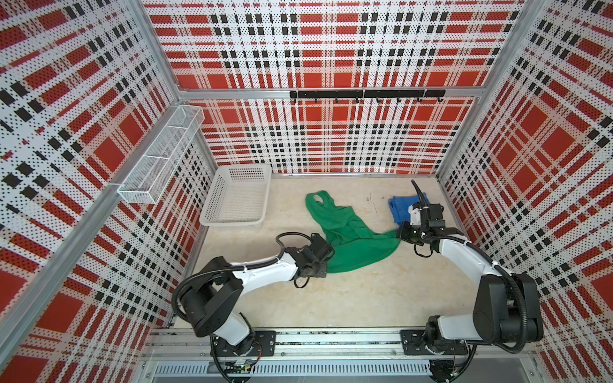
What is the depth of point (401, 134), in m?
1.100
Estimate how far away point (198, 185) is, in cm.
109.0
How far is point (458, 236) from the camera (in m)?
0.617
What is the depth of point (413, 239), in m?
0.784
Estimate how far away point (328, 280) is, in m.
0.888
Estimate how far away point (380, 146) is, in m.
1.165
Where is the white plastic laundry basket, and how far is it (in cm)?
(237, 195), 115.2 cm
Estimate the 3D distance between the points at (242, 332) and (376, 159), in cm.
97.2
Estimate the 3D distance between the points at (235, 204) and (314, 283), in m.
0.528
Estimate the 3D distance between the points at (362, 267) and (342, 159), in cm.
57.7
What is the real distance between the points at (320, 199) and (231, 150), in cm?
50.3
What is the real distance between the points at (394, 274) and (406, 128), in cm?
64.9
